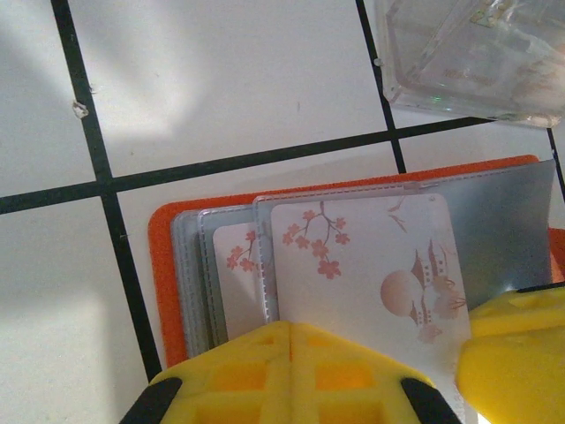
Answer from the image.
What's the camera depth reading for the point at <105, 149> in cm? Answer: 9.2
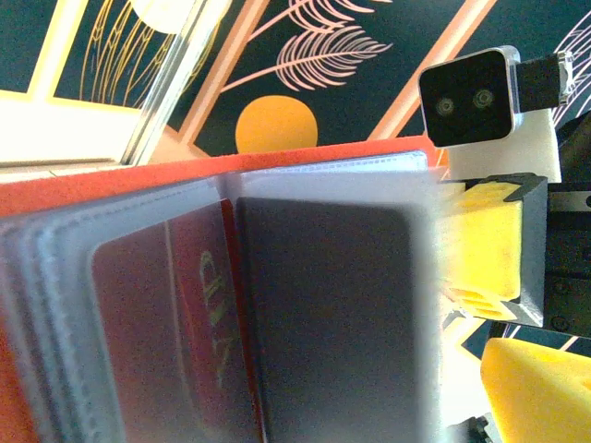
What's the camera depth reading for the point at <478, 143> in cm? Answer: 18.1
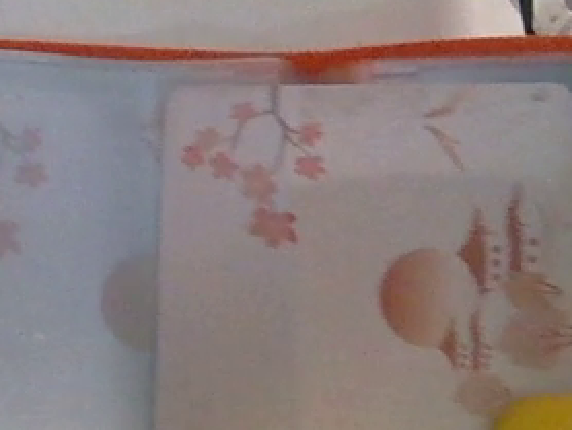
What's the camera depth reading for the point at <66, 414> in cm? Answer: 9.8
